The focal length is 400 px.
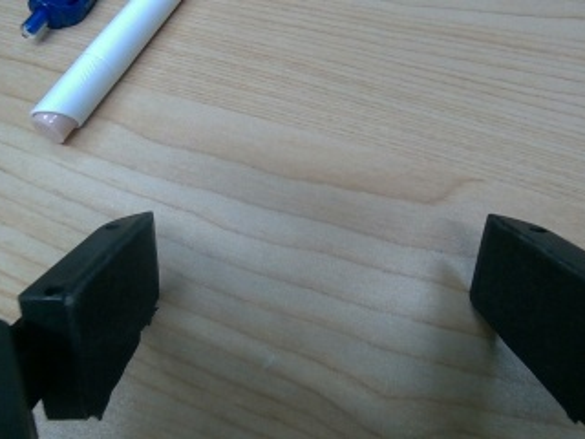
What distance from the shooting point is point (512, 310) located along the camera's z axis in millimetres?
80

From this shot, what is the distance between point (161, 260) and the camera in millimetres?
106

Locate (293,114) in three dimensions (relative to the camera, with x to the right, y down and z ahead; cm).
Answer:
(0.0, -3.4, 13.0)

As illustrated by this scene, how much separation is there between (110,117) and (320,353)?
3.87 inches

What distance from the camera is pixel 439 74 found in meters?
0.141

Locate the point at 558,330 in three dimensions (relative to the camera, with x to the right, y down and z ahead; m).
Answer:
(0.046, 0.019, 0.070)

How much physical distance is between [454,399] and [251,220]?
0.067 meters

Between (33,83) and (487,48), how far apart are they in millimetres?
162

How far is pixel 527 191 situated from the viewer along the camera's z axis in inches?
4.73

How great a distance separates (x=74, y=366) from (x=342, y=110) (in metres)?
0.105

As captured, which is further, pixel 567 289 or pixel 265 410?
pixel 265 410

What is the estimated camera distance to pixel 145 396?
91 mm

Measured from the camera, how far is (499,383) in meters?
0.095

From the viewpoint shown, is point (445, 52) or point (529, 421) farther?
point (445, 52)

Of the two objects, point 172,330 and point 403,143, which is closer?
point 172,330

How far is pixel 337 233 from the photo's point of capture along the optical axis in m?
0.111

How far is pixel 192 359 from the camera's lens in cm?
9.5

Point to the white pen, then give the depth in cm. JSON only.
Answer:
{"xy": [108, 55], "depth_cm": 12.6}
